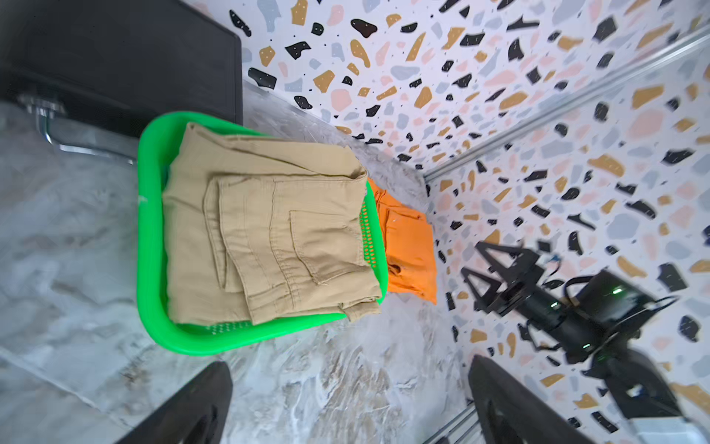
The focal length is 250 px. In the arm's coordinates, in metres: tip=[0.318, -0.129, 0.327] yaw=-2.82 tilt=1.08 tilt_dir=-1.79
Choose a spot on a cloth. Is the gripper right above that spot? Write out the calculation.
Cloth: pixel (262, 199)
Where the gripper would land: (194, 347)
Offset right in the picture ≈ 0.047 m
Offset up in the picture ≈ 0.169 m
Picture right, in the arm's axes = (cos(yaw), sin(yaw)) = (cos(-2.82), sin(-2.82)) = (-0.949, -0.316)
Picture up, in the arm's axes = (-sin(yaw), cos(yaw)) = (0.316, -0.949)
Move = offset right * picture right + offset up * picture up = 0.047 * (-0.949, -0.316) + 0.169 * (0.316, -0.949) = (0.009, -0.175) m
New position = tip + move = (0.318, -0.129) + (0.009, -0.175) = (0.327, -0.304) m
Length of the move = sqrt(0.009^2 + (-0.175)^2) = 0.175 m
Lined up (within 0.02 m)? 0.175 >= 0.02, so no
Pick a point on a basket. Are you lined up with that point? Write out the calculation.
Basket: pixel (183, 338)
Where the gripper would land: (194, 347)
Offset right in the picture ≈ -0.010 m
Offset up in the picture ≈ 0.008 m
Picture right, in the arm's axes = (cos(yaw), sin(yaw)) = (cos(-2.82), sin(-2.82)) = (-0.949, -0.316)
Picture up, in the arm's axes = (-sin(yaw), cos(yaw)) = (0.316, -0.949)
Move = offset right * picture right + offset up * picture up = -0.010 * (-0.949, -0.316) + 0.008 * (0.316, -0.949) = (0.012, -0.004) m
New position = tip + move = (0.318, -0.129) + (0.012, -0.004) = (0.330, -0.133) m
Length of the move = sqrt(0.012^2 + (-0.004)^2) = 0.013 m
Lined up (within 0.02 m)? 0.013 < 0.02, so yes
